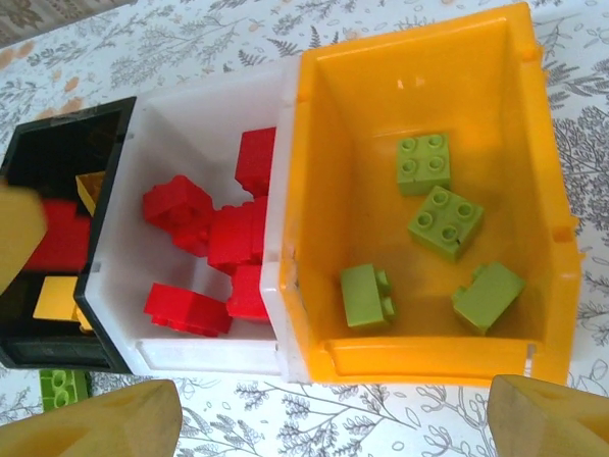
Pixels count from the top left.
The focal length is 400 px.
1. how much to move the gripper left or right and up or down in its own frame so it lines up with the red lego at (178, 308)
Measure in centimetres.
Shift 8.9 cm left and 6.0 cm down.
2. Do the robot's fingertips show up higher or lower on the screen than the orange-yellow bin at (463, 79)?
The robot's fingertips are lower in the photo.
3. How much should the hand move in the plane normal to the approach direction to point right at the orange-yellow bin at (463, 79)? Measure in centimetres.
Move 7.7 cm right and 6.2 cm up.
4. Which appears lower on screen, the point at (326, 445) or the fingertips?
In the image, the point at (326, 445) appears lower than the fingertips.
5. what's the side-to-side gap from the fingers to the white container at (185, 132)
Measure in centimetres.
From here, 10.4 cm left.
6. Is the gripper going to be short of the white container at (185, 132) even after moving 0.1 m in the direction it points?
Yes
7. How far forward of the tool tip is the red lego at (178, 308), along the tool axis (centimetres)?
12.6 cm in the pointing direction.
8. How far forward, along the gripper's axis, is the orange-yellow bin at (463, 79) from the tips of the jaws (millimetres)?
Still 175 mm.
